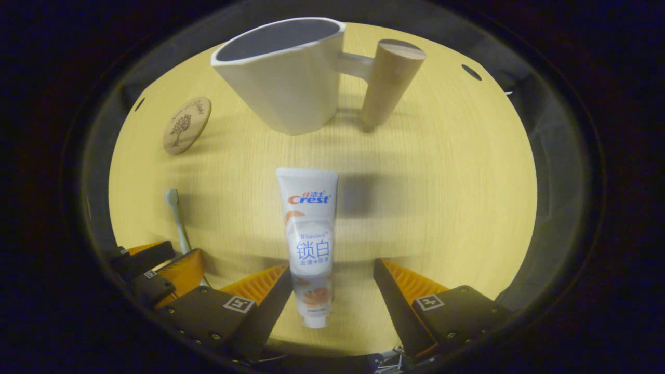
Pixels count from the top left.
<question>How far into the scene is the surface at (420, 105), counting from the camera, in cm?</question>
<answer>11.2 cm</answer>
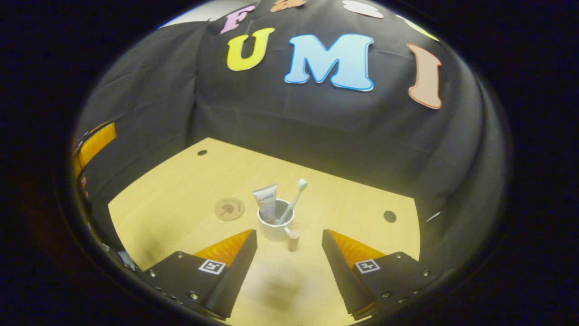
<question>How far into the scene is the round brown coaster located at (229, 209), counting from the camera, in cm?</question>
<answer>38.1 cm</answer>
